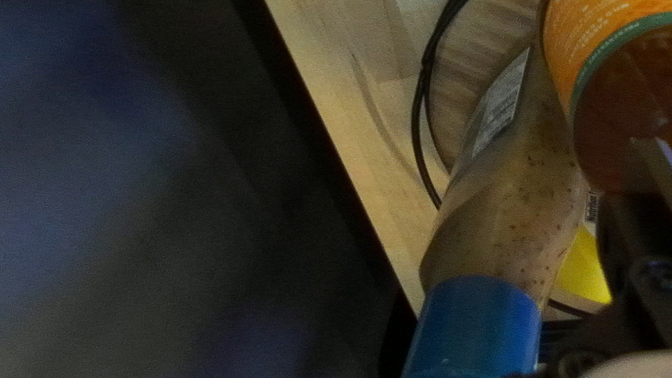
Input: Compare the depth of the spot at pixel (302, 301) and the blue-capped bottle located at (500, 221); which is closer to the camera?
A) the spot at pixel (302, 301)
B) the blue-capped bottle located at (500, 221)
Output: B) the blue-capped bottle located at (500, 221)
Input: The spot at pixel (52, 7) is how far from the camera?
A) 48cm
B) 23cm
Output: A) 48cm
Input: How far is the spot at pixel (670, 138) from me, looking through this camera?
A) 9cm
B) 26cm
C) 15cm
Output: C) 15cm
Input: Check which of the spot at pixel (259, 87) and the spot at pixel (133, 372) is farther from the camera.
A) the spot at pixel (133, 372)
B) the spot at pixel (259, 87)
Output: B) the spot at pixel (259, 87)
